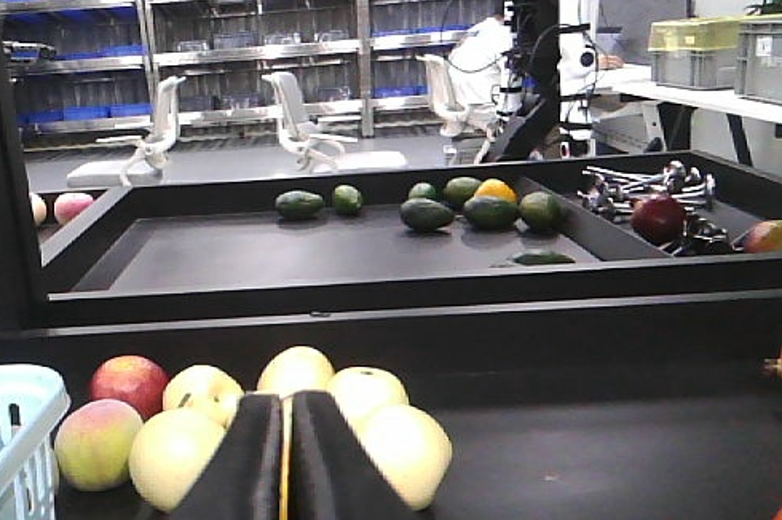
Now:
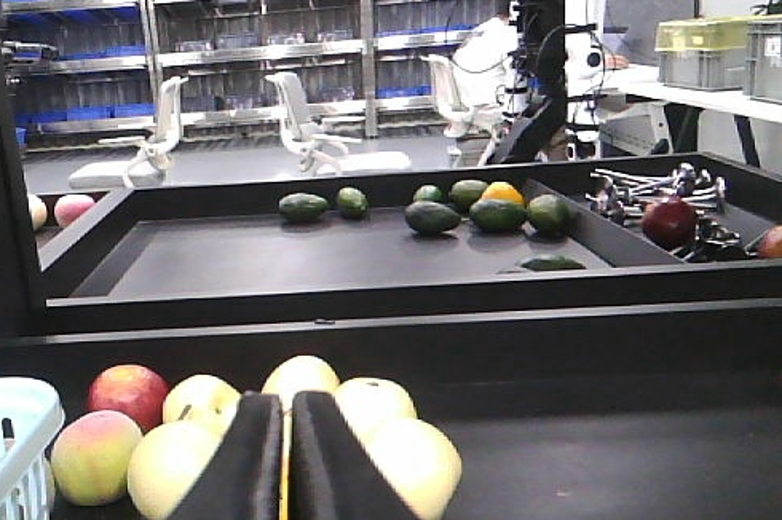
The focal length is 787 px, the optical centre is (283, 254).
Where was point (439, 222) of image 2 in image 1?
[434, 219]
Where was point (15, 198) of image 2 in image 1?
[17, 194]
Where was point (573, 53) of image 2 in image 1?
[567, 53]
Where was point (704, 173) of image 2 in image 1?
[694, 170]
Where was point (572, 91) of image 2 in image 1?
[565, 91]
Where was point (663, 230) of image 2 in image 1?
[652, 226]
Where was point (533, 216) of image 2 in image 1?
[526, 212]
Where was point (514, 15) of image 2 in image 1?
[509, 15]
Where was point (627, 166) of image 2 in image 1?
[618, 164]
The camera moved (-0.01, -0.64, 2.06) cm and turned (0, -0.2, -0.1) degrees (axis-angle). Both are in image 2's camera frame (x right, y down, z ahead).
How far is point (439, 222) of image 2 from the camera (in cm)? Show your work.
In image 1: (434, 219)
Lens distortion: small
With the camera's turn undone = (434, 219) rotated by (0, 0.2, 0.1) degrees = (437, 219)
Parallax in y = 219 - 222 = -3 px, too small to triangulate
Depth ~ 135.5 cm
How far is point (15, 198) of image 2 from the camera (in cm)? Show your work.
In image 1: (17, 194)
Lens distortion: small
With the camera's turn undone = (17, 194) rotated by (0, 0.2, 0.1) degrees = (20, 194)
Parallax in x = 20 - 15 = 5 px, too small to triangulate
Depth ~ 87.3 cm
